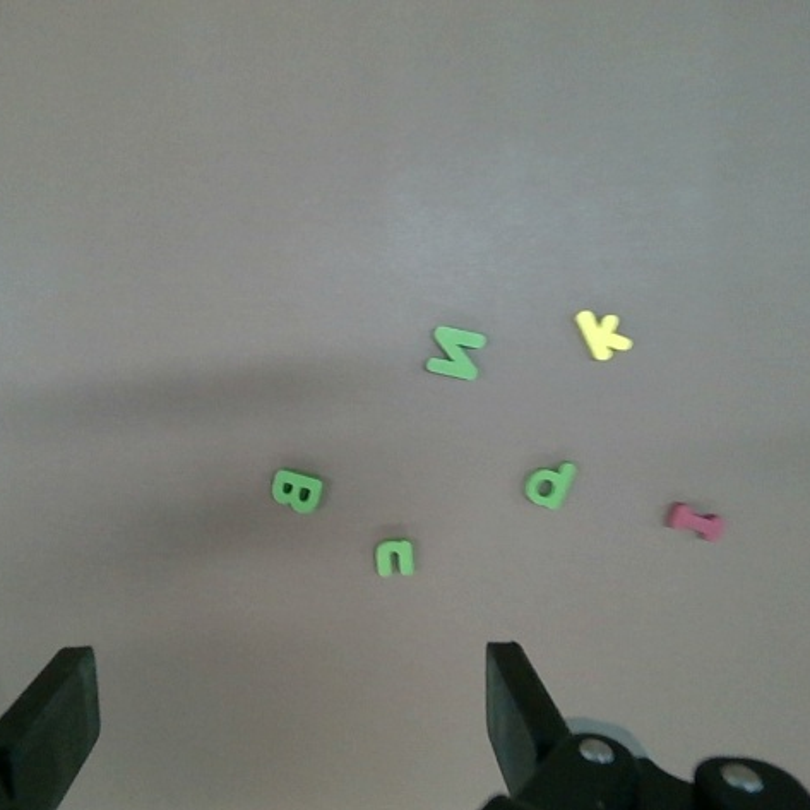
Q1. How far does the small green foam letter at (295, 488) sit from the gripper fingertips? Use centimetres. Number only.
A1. 26.8

